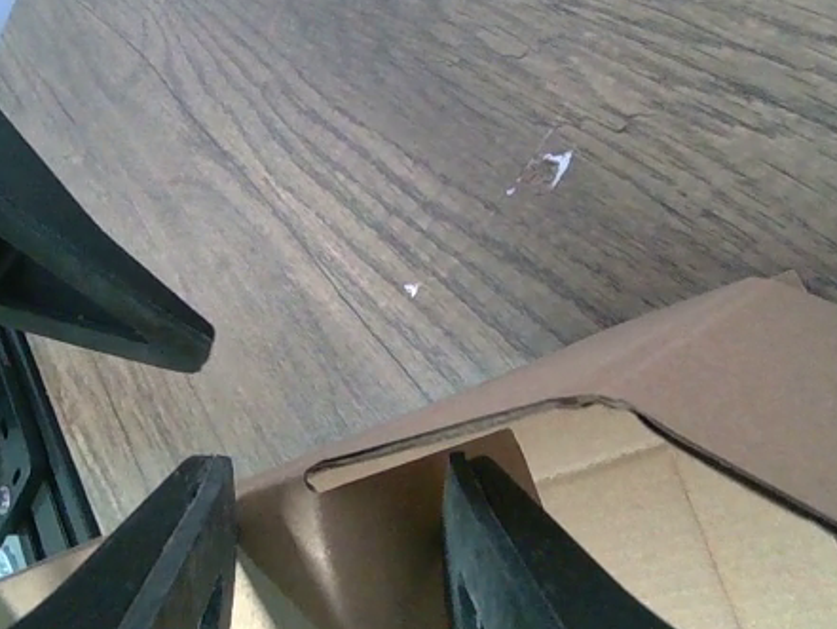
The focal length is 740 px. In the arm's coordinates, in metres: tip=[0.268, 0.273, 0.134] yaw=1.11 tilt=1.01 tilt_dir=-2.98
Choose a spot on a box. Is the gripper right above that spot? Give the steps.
Box: at (699, 502)
Where the gripper would land: (338, 499)
Gap right in the image: about 0.004 m
Gap up in the image: about -0.004 m
Image right, in the arm's axes = (cos(yaw), sin(yaw)) = (cos(1.11), sin(1.11)) = (0.445, 0.896)
Image up, in the arm's axes = (-sin(yaw), cos(yaw)) = (-0.896, 0.445)
Move = gap right * image right + gap up * image up = 0.004 * (0.445, 0.896) + (-0.004) * (-0.896, 0.445) = (0.005, 0.002) m
New position = tip + move = (0.268, 0.273) + (0.005, 0.002) = (0.273, 0.275) m
Length of the move = sqrt(0.005^2 + 0.002^2) = 0.005 m
Lined up (within 0.02 m)? 0.005 < 0.02, so yes
